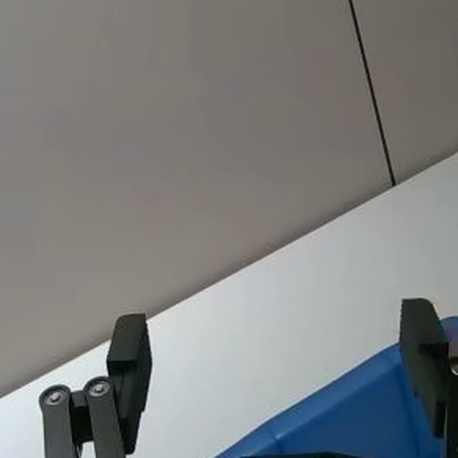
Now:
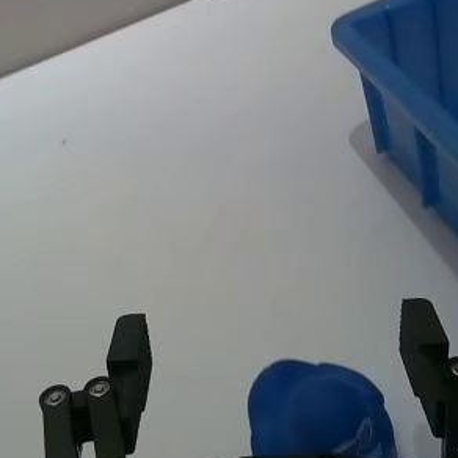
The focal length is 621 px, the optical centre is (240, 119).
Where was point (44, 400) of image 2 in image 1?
on the gripper
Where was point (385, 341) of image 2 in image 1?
out of view
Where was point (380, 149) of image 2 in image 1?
out of view
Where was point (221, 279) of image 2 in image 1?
out of view
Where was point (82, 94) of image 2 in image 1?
out of view
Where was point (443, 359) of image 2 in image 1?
on the gripper
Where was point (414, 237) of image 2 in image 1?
out of view
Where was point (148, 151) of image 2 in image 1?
out of view
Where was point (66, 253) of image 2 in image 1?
out of view
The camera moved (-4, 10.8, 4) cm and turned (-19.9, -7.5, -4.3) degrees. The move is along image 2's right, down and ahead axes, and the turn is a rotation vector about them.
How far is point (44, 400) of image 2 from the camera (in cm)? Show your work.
Same point in image 1: it moves with the camera, so can't triangulate
Estimated depth ≈ 15.6 cm
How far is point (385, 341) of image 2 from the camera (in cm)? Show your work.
Same point in image 1: out of view, so can't triangulate
Estimated depth ≈ 23.2 cm
